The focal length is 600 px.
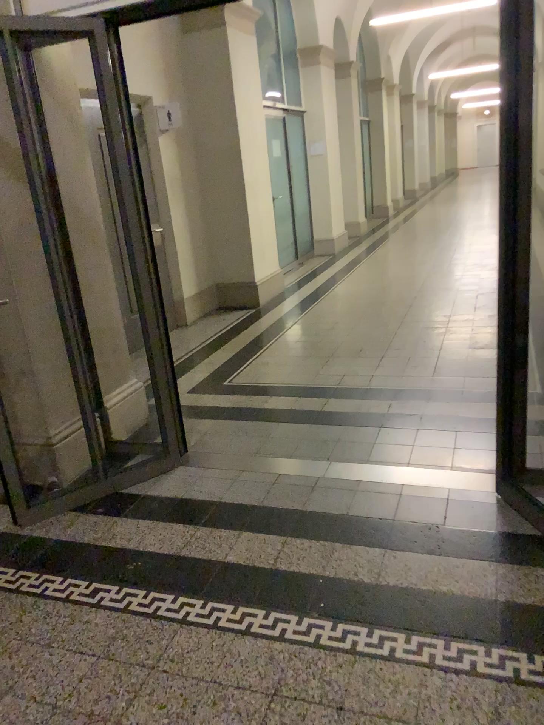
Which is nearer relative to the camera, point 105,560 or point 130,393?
point 105,560

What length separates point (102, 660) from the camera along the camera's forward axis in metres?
1.94

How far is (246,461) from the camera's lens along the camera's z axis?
10.3 ft

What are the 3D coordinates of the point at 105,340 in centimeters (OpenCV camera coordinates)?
(-96, -9, 350)

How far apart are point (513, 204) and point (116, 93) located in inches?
67.8

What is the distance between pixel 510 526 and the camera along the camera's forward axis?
93.1 inches

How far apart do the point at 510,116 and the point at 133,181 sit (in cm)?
161

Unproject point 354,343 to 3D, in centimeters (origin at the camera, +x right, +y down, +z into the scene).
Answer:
(67, -9, 482)

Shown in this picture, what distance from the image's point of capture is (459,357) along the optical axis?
4199 mm

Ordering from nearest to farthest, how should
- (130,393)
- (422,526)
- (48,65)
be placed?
(422,526) < (48,65) < (130,393)

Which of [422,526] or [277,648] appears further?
[422,526]

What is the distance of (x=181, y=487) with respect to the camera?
2949mm

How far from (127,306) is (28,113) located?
1193 millimetres

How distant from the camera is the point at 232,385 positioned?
4238mm

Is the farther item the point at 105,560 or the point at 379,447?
the point at 379,447

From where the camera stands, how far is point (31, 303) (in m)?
2.92

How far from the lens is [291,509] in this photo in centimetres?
266

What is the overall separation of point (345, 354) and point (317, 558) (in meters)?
2.45

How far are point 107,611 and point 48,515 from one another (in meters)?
0.77

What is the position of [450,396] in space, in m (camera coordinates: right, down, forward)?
(1.08, 0.25, 3.61)

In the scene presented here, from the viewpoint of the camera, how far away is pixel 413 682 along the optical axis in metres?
1.73

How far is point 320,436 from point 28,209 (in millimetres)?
1881

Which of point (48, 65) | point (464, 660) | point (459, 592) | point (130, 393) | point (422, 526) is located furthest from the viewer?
point (130, 393)
